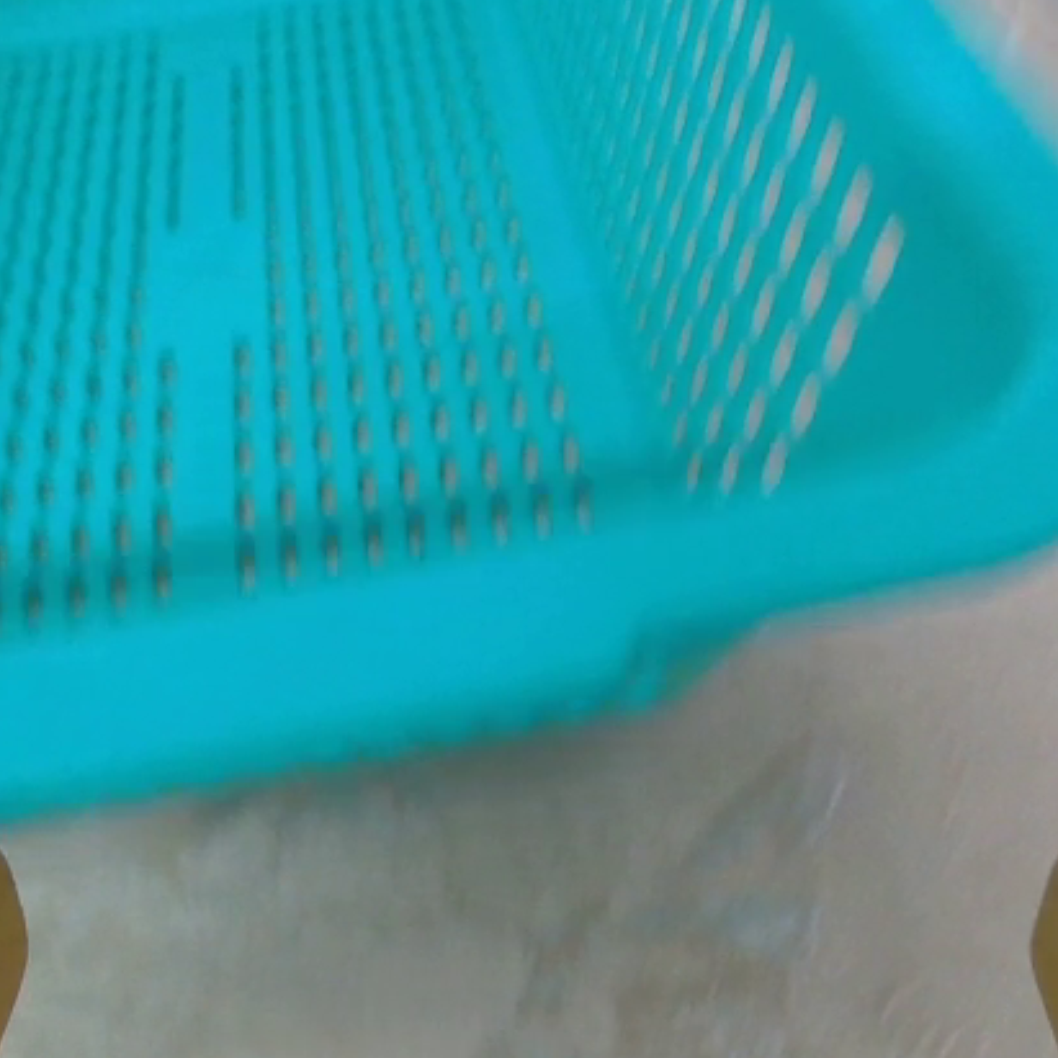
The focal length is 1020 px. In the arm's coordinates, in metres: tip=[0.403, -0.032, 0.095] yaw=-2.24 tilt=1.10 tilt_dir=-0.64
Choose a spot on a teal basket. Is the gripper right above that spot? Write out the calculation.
Teal basket: pixel (274, 343)
Going straight down, the gripper lands at: (556, 1050)
Error right in the picture: about -0.067 m
Error up in the picture: about 0.156 m
Picture right, in the arm's axes = (cos(yaw), sin(yaw)) = (cos(-2.24), sin(-2.24)) = (-0.620, -0.784)
Picture up, in the arm's axes = (-sin(yaw), cos(yaw)) = (0.784, -0.620)
Move = error right * picture right + error up * picture up = -0.067 * (-0.620, -0.784) + 0.156 * (0.784, -0.620) = (0.164, -0.044) m
Target = tip + move = (0.403, -0.032) + (0.164, -0.044) = (0.567, -0.076) m
Length of the move = sqrt(0.164^2 + (-0.044)^2) = 0.170 m
Lined up (within 0.02 m)? 0.170 >= 0.02, so no
